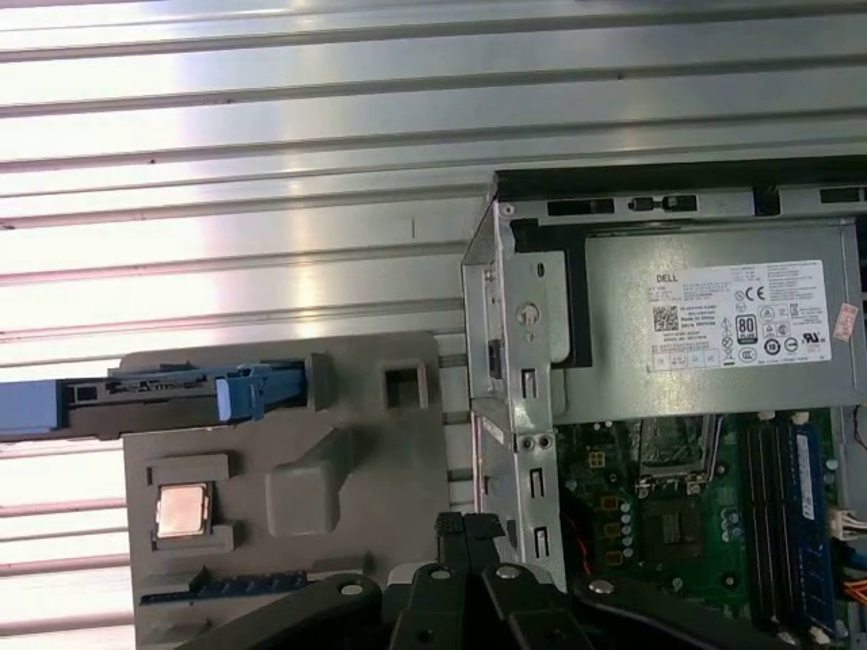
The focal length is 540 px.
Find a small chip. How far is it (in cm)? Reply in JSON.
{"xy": [184, 504], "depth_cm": 35.3}
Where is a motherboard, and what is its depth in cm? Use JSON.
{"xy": [699, 507], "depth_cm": 35.7}
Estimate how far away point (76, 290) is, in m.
0.375
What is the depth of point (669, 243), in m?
0.222
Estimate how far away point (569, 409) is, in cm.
21.9
